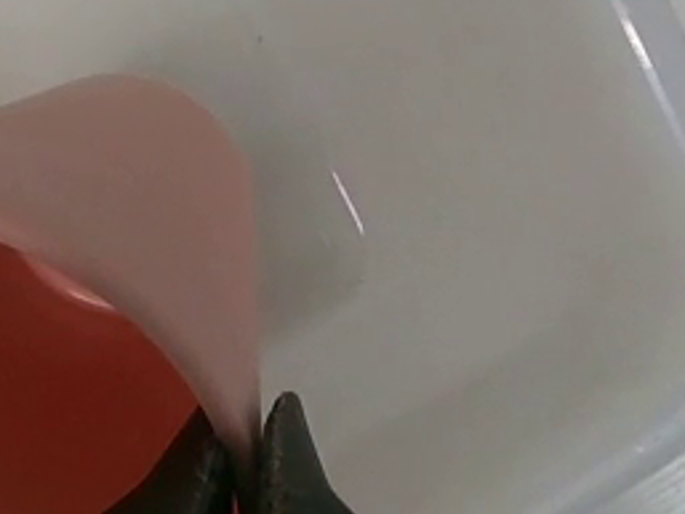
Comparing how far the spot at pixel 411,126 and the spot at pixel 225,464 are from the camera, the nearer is the spot at pixel 225,464.
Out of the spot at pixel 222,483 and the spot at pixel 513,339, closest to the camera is the spot at pixel 222,483.
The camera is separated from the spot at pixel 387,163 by 32cm.
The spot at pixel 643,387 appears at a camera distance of 34cm.
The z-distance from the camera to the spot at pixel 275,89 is 31cm.
